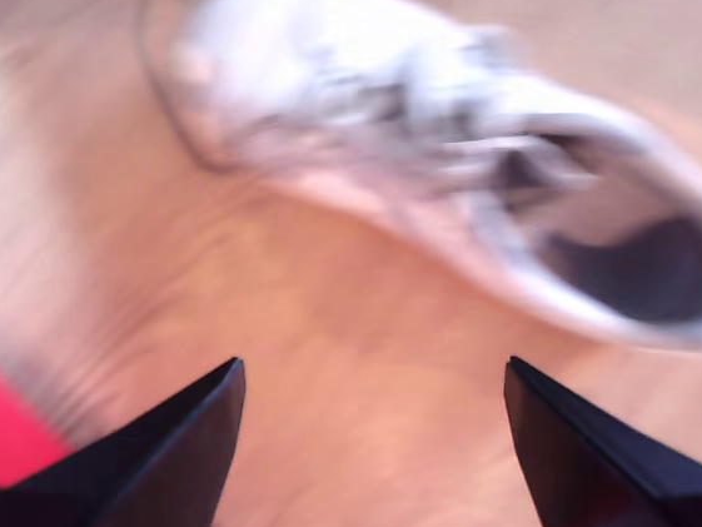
distance camera to the spot at pixel <675, 481>:
7.9 cm
camera-to-spot at pixel <632, 215> distance:
26.4 cm
the spot at pixel <583, 140> range from camera:
21.1 cm
